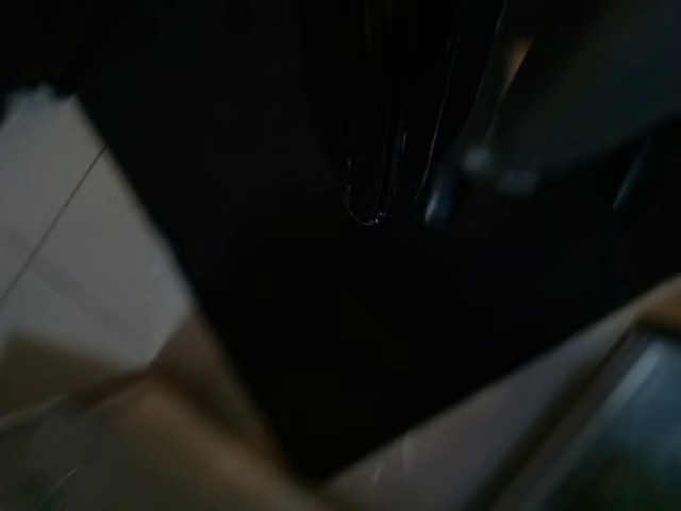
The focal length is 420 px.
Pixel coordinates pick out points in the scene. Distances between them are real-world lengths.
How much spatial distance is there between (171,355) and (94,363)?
16.5cm

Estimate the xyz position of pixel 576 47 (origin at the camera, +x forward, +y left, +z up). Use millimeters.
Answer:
(68, -40, 36)

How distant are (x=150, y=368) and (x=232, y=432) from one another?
19.4 centimetres

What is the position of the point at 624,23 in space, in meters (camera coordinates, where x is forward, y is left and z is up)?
(0.062, -0.043, 0.036)

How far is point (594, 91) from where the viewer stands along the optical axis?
7.6cm

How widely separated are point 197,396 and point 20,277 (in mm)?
414

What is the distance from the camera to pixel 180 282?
729 mm

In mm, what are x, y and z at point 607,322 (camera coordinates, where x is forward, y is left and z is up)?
(565, -368, -81)

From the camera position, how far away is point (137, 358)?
784 mm

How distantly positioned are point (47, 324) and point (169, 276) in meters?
0.288

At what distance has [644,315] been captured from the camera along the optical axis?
1.823ft

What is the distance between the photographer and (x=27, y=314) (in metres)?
0.801

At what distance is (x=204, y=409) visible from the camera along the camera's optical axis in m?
0.774

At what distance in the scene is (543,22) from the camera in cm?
7.4

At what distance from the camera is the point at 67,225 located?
0.772m

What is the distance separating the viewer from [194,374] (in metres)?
0.765
